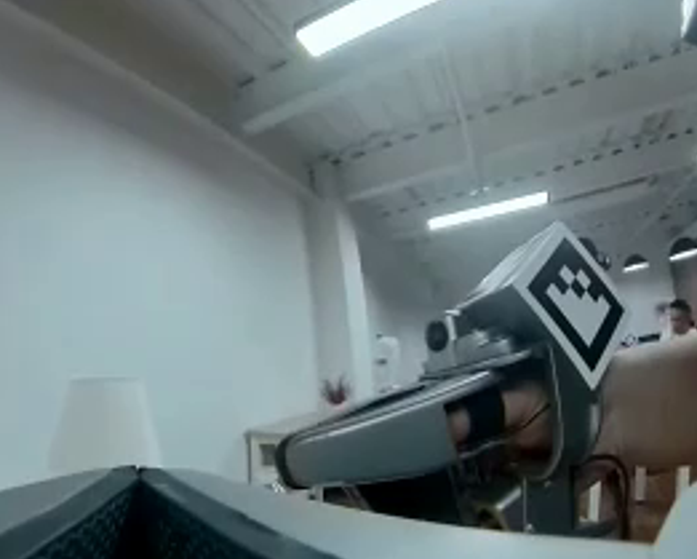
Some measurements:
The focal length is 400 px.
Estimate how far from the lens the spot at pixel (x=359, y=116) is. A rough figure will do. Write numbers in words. two hundred ninety-two centimetres
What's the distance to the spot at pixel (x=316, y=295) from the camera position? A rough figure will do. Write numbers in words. three hundred twenty-one centimetres
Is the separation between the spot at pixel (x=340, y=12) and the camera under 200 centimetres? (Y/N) Y
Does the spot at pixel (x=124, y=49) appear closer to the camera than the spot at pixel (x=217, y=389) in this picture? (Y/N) Y
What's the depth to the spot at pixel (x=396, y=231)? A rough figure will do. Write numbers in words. five hundred seventeen centimetres
